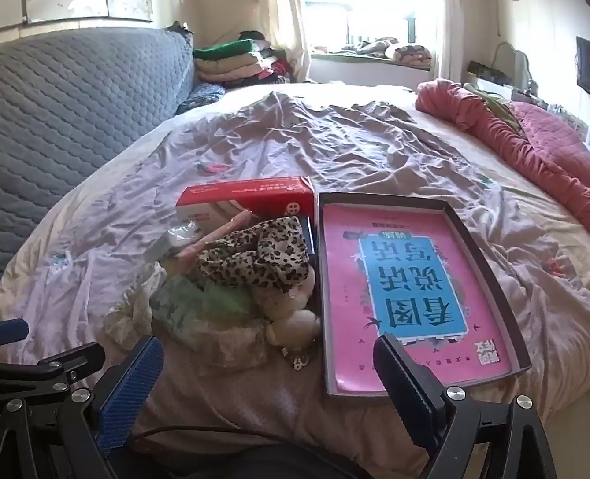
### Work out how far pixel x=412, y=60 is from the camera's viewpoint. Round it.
239 centimeters

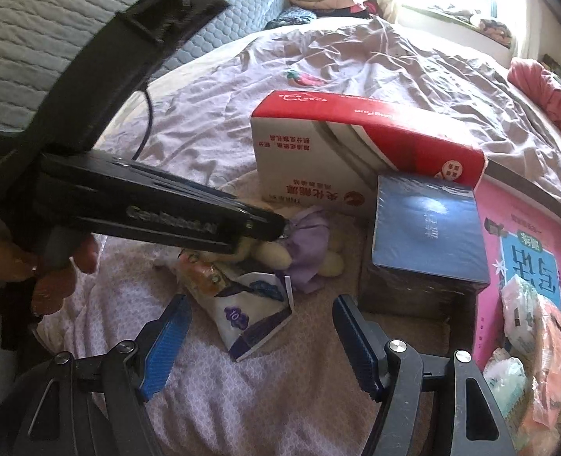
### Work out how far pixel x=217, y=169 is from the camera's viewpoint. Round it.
23 centimeters

